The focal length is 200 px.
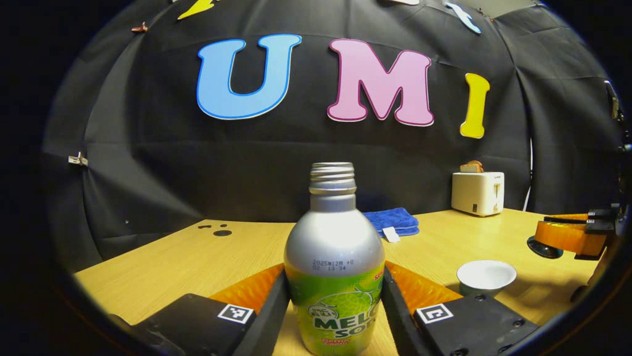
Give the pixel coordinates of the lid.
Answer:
[543,247]

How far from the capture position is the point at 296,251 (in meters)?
0.098

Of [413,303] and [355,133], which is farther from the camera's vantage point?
[355,133]

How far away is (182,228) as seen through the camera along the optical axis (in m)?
0.545

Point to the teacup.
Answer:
(486, 275)

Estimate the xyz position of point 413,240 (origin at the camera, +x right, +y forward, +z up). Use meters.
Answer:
(0.232, 0.417, -0.176)

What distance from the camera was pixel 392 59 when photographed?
0.473m

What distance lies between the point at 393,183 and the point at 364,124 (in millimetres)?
220

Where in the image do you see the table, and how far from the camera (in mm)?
(188, 259), 331 mm

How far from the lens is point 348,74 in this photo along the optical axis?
0.476 m

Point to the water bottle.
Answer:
[334, 269]

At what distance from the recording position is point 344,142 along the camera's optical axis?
530mm

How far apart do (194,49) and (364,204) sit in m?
0.820

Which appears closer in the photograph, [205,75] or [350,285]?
[350,285]

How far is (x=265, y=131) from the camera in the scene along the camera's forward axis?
51.1 cm

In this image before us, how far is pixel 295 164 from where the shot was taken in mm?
537

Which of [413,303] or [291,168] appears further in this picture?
[291,168]

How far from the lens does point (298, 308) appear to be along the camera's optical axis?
0.103 meters

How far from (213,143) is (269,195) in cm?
23.8

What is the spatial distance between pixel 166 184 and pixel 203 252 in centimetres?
32.1

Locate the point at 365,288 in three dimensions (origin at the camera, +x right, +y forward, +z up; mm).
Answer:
(25, 90, -69)
